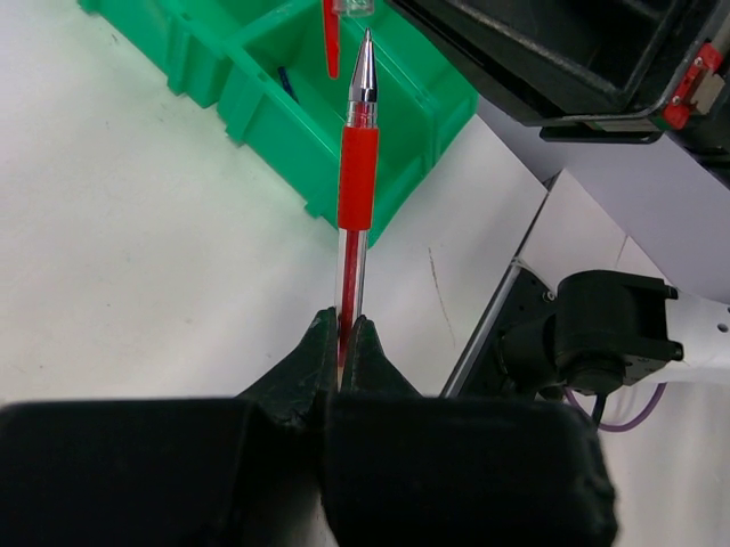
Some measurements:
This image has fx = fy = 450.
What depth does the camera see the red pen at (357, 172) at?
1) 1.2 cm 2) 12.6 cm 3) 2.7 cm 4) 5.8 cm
2
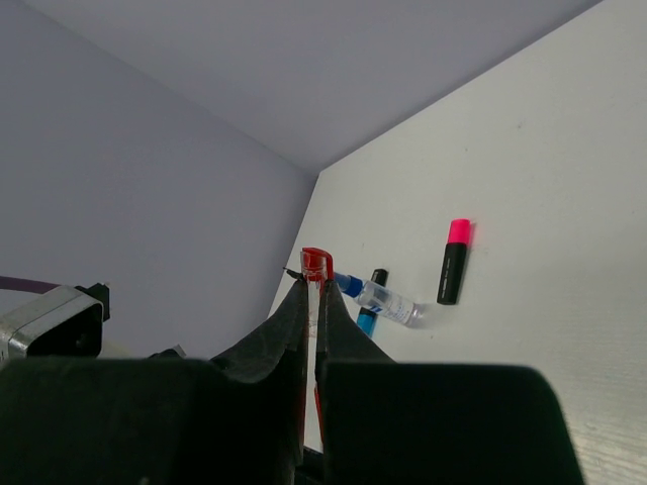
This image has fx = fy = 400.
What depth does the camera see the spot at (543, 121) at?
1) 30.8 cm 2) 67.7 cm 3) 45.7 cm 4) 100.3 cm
3
